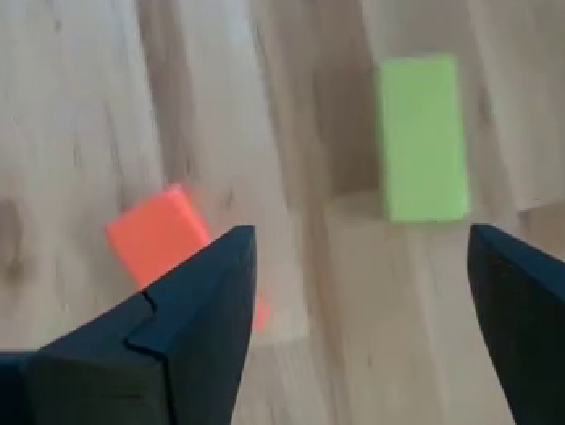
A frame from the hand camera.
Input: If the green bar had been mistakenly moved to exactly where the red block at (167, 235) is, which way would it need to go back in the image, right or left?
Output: Right.
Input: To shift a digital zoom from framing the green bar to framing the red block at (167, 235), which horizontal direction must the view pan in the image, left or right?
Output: Left.
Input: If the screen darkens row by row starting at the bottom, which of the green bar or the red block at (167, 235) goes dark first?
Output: The red block.
